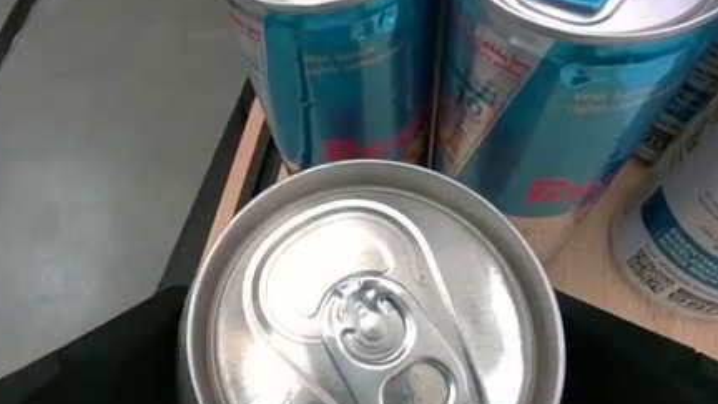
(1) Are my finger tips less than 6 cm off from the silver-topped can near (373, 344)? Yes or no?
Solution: yes
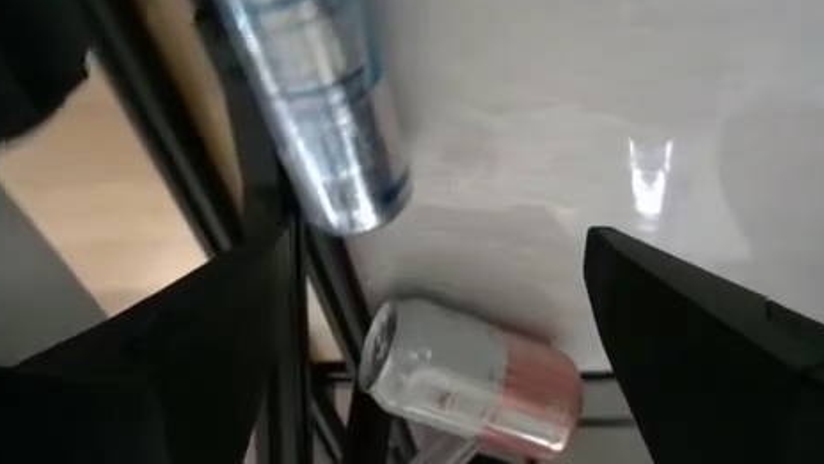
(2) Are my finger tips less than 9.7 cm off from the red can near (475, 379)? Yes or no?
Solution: no
